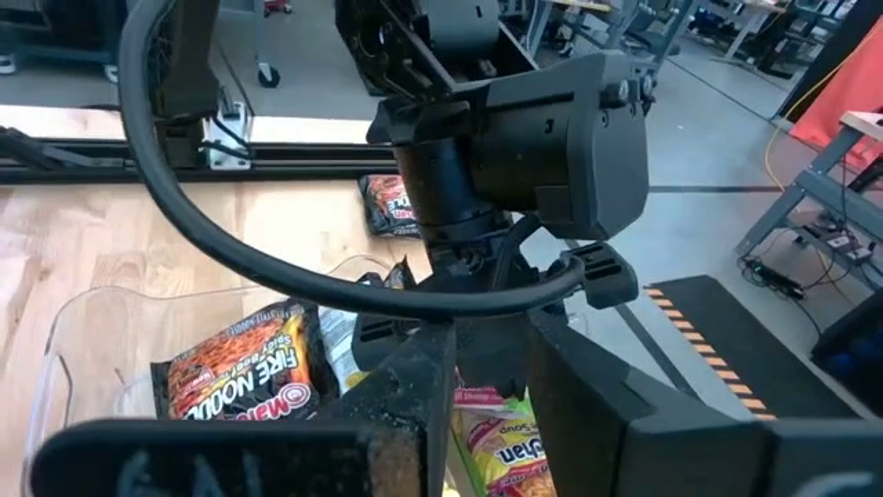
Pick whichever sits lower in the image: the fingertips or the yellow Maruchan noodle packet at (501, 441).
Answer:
The yellow Maruchan noodle packet at (501, 441)
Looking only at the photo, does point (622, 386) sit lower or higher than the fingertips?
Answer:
Lower
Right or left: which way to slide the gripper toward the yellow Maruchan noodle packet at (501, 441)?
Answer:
Right
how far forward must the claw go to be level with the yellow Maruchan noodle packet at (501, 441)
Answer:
184 mm
